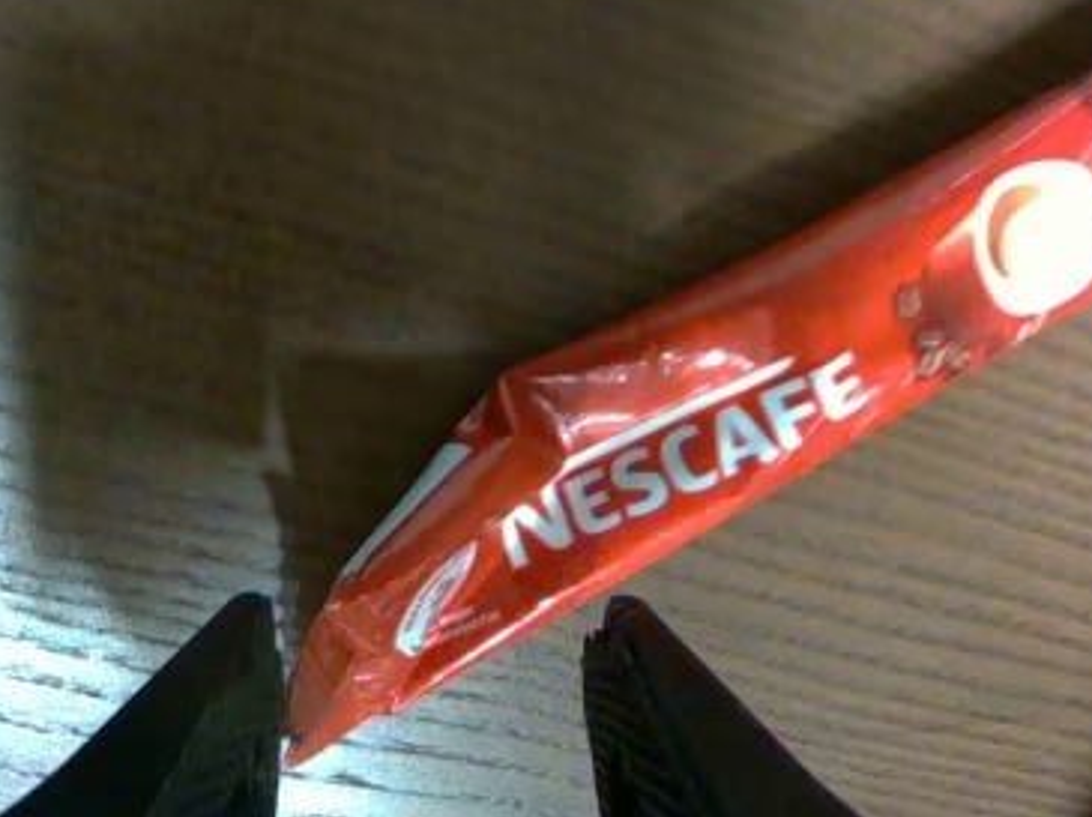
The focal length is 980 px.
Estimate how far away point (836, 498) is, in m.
0.131
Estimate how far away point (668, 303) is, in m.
0.114
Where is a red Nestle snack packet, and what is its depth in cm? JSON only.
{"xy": [653, 426], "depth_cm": 10.9}
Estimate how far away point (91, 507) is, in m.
0.114
